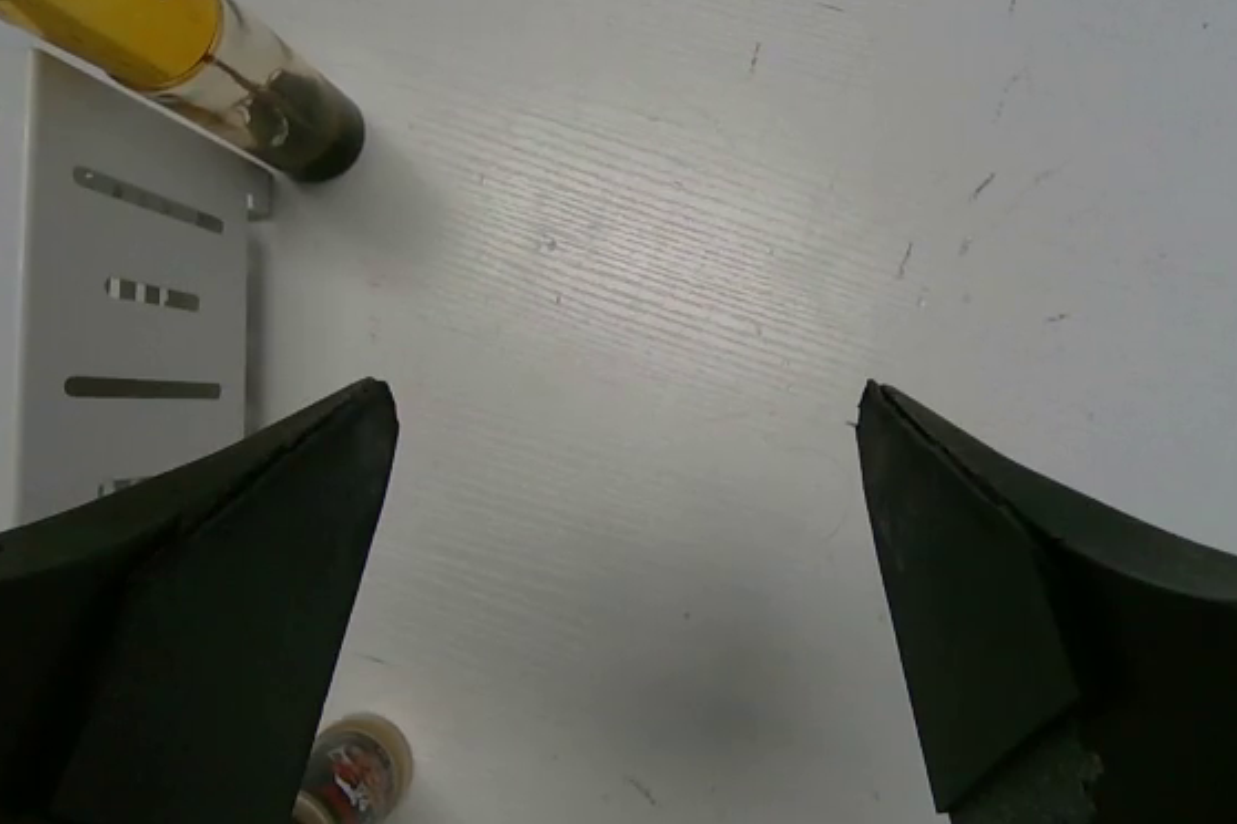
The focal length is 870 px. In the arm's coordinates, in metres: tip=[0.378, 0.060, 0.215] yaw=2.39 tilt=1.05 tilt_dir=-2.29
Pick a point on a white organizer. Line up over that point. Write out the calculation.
White organizer: at (100, 227)
Where the gripper would land: (670, 431)
Error right in the picture: about -0.169 m
Error up in the picture: about 0.057 m
Picture right, in the arm's axes = (cos(yaw), sin(yaw)) = (cos(2.39), sin(2.39)) = (-0.731, 0.683)
Picture up, in the arm's axes = (-sin(yaw), cos(yaw)) = (-0.683, -0.731)
Move = error right * picture right + error up * picture up = -0.169 * (-0.731, 0.683) + 0.057 * (-0.683, -0.731) = (0.085, -0.157) m
New position = tip + move = (0.378, 0.060) + (0.085, -0.157) = (0.463, -0.097) m
Distance to move = sqrt(0.085^2 + (-0.157)^2) = 0.179 m
Lined up before moving (within 0.02 m)? 0.179 >= 0.02, so no
